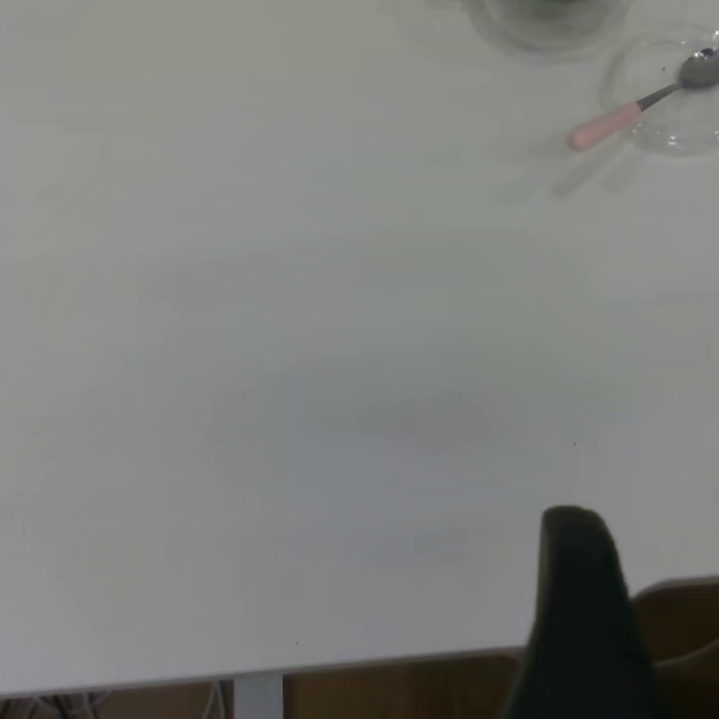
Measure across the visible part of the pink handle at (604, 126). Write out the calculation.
Actual size ≈ 4.8 cm
Opposite edges: (570, 143), (640, 109)
Size in the image = sqrt((640 - 570)^2 + (143 - 109)^2) = 78 px
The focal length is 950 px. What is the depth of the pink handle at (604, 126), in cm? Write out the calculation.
Distance from the camera = focal length * actual size / size in the image = 950 * 4.8 / 78 = 58.5 cm
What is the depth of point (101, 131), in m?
0.581
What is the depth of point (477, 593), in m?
0.457
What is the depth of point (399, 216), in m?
0.550
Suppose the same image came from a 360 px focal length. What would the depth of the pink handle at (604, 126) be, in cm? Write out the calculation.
Distance from the camera = focal length * actual size / size in the image = 360 * 4.8 / 78 = 22.2 cm
